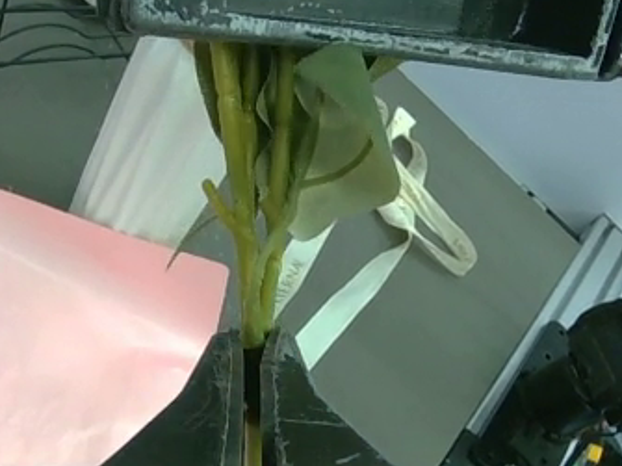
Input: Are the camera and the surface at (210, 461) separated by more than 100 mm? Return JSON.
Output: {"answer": false}
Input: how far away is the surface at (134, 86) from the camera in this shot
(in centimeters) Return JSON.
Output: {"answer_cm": 39.7}
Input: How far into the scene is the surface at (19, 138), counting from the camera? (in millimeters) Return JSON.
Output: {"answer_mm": 544}
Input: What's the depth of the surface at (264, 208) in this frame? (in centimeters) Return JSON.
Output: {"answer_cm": 13.6}
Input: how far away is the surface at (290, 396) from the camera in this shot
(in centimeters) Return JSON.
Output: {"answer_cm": 10.5}
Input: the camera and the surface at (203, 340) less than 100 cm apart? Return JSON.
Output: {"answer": true}
